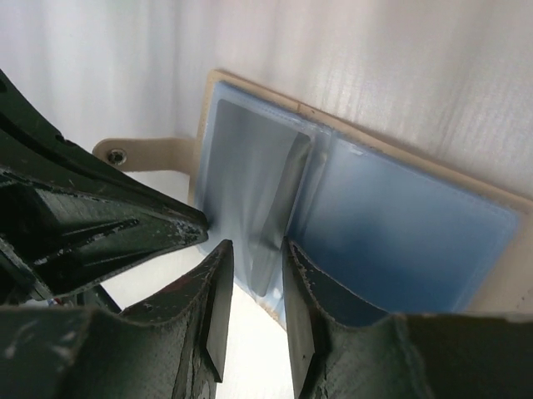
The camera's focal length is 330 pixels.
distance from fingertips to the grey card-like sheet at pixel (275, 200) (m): 0.022
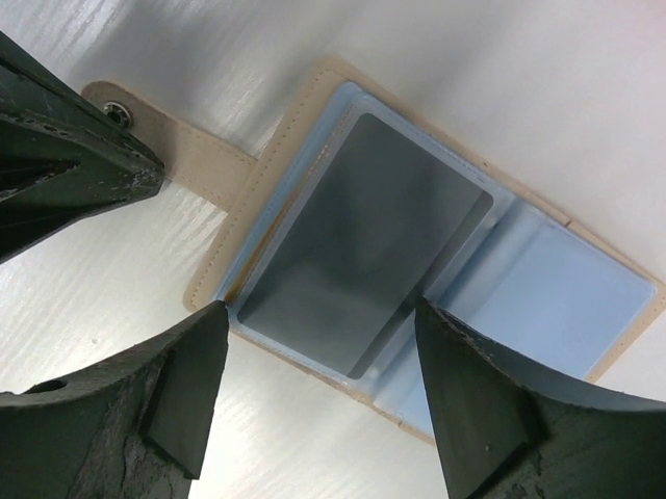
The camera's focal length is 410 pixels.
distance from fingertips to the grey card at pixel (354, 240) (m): 0.027
